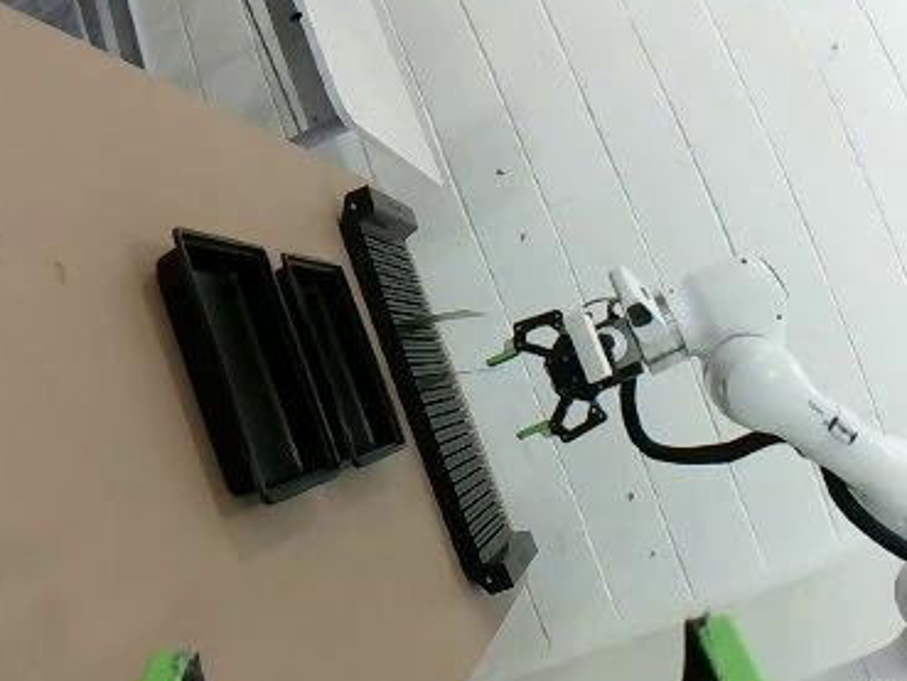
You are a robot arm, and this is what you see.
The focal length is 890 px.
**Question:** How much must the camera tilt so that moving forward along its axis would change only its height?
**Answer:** about 78 deg

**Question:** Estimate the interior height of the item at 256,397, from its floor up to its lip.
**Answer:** about 2.6 centimeters

